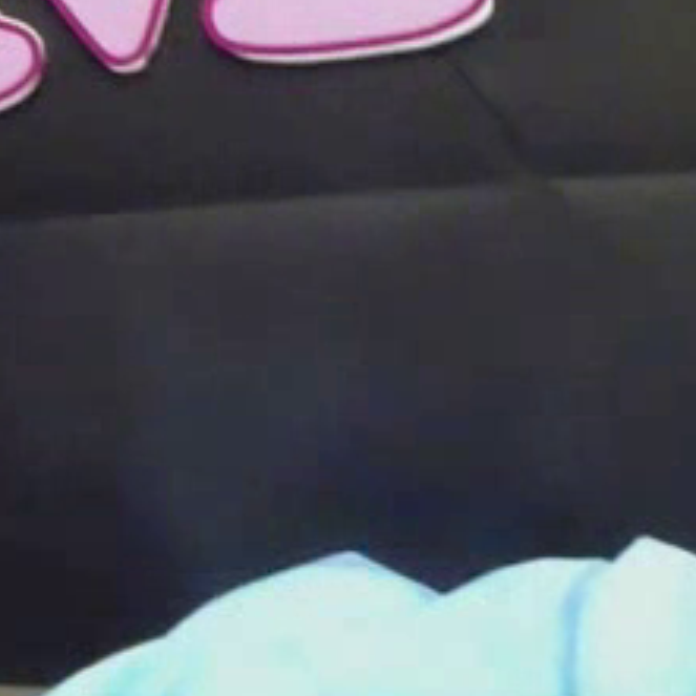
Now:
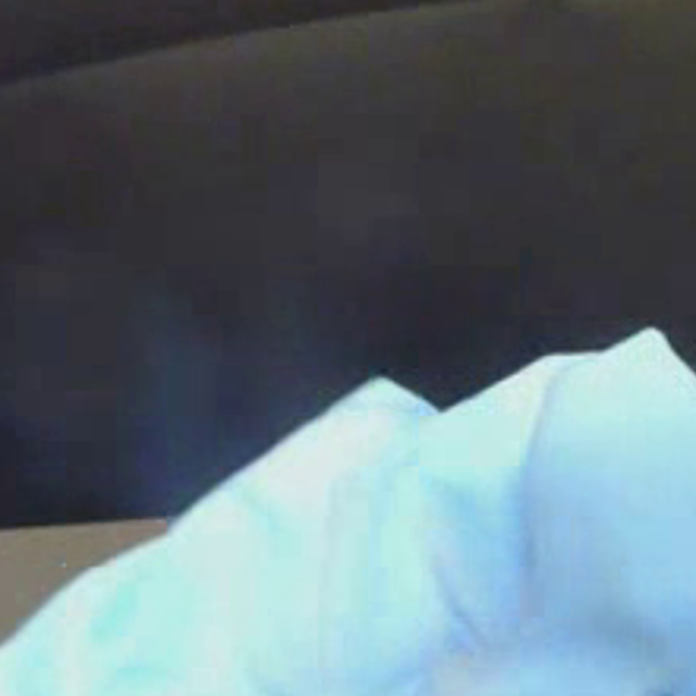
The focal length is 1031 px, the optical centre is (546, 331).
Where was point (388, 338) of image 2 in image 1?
[368, 508]
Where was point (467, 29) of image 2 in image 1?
[461, 213]
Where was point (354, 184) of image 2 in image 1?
[336, 356]
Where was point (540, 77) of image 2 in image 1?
[527, 264]
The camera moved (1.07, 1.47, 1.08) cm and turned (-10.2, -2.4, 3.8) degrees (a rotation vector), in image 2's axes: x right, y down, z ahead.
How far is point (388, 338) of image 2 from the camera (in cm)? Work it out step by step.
In image 1: (368, 508)
Lens distortion: too large to triangulate
Depth ≈ 64.3 cm
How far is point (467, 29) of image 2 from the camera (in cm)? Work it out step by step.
In image 1: (461, 213)
Lens distortion: too large to triangulate
Depth ≈ 52.9 cm
